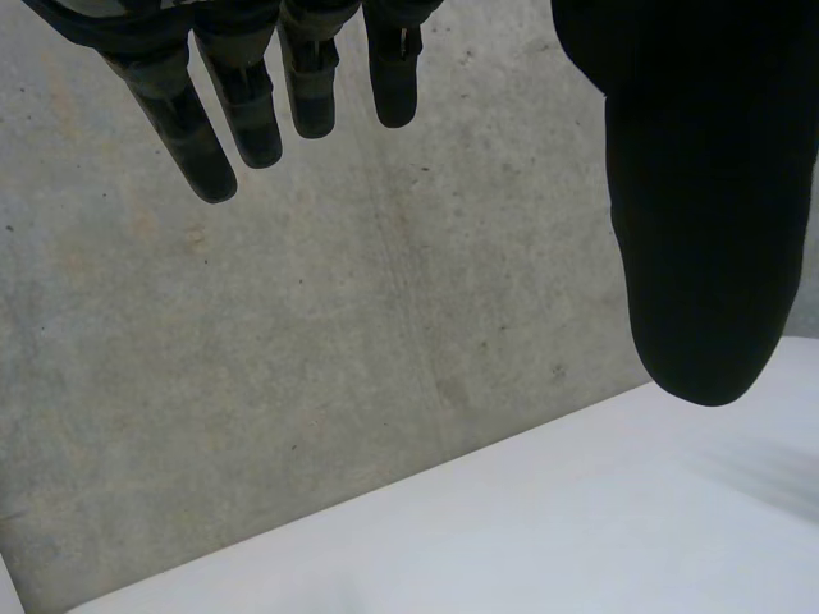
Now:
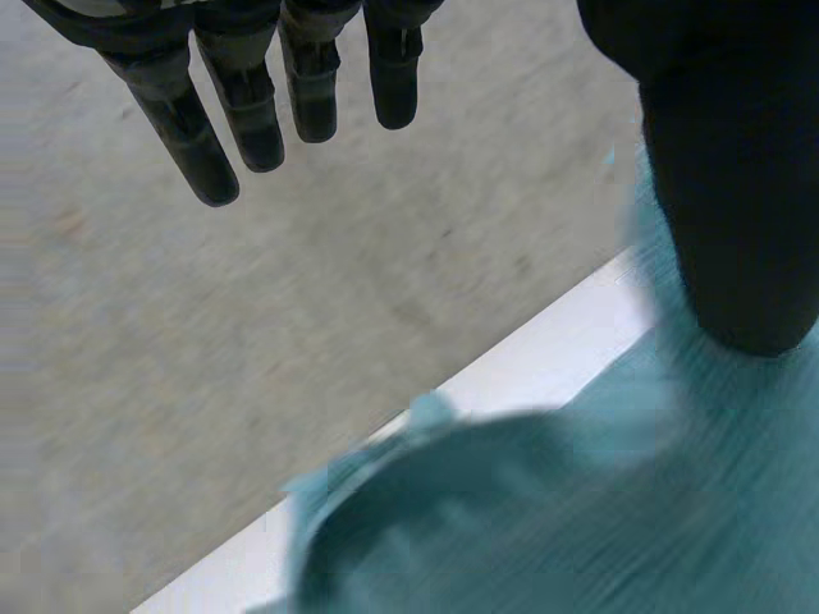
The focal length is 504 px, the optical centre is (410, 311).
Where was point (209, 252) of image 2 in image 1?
[300, 292]
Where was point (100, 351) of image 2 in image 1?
[186, 351]
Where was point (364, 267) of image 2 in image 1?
[424, 339]
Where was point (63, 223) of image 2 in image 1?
[188, 235]
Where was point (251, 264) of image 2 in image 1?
[332, 311]
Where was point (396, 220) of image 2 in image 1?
[463, 305]
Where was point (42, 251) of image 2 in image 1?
[165, 255]
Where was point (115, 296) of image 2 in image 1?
[212, 308]
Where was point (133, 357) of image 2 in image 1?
[211, 364]
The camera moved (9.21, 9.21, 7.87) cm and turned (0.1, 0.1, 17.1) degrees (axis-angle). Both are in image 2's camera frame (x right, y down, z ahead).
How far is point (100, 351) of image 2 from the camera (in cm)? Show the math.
Same point in image 1: (186, 351)
Lens distortion: small
Corrected for the turn = (186, 351) rotated by (-0.1, -0.1, -17.1) degrees = (207, 416)
Parallax in x = 207 - 100 = 107 px
Pixels from centre = 207 - 410 = -203 px
Depth = (focal length * move right - pixels from centre * move ahead) / parallax = (504 * 9.21 - (-203) * 7.87) / 107 = (4641.84 - (-1597.61)) / 107 = 6239.45 / 107 = 58.3 cm
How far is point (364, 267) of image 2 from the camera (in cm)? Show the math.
Same point in image 1: (424, 339)
Lens distortion: small
Corrected for the turn = (424, 339) rotated by (-0.1, -0.1, -17.1) degrees = (431, 335)
Parallax in y = 335 - 267 = 68 px
Pixels from centre = 335 - 311 = 24 px
Depth = (focal length * move down - pixels from centre * move ahead) / parallax = (504 * 9.21 - 24 * 7.87) / 68 = (4641.84 - 188.88) / 68 = 4452.96 / 68 = 65.5 cm
